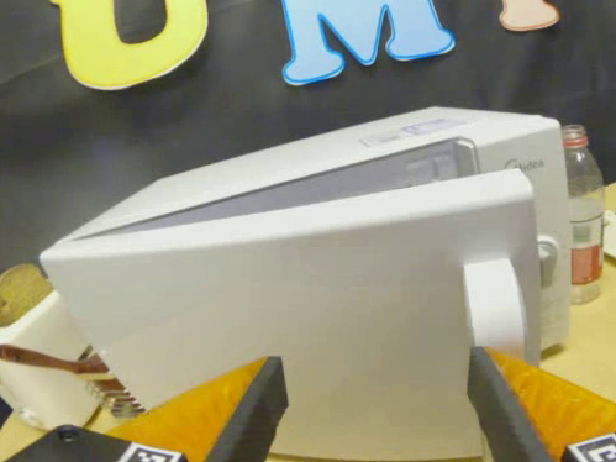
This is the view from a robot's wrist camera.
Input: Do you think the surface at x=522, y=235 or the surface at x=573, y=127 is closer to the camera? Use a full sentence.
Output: Looking at the surface at x=522, y=235 and the surface at x=573, y=127, what sits nearer the lens is the surface at x=522, y=235.
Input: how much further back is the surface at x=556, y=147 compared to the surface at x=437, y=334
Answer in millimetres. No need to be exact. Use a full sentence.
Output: Subtracting the depth of the surface at x=437, y=334 from that of the surface at x=556, y=147 gives 56 millimeters.
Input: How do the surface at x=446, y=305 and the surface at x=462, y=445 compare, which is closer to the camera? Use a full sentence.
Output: Between the surface at x=446, y=305 and the surface at x=462, y=445, the one that comes first in depth is the surface at x=446, y=305.
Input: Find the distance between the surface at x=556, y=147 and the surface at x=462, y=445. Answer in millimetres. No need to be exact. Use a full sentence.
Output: Measured point to point, the surface at x=556, y=147 and the surface at x=462, y=445 are 270 millimeters apart.
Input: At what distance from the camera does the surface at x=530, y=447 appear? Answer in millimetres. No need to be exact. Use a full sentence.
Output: The surface at x=530, y=447 appears at a camera distance of 74 millimeters.
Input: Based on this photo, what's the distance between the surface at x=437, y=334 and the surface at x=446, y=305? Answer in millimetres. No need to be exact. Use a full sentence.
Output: The real-world distance between the surface at x=437, y=334 and the surface at x=446, y=305 is approximately 22 millimeters.
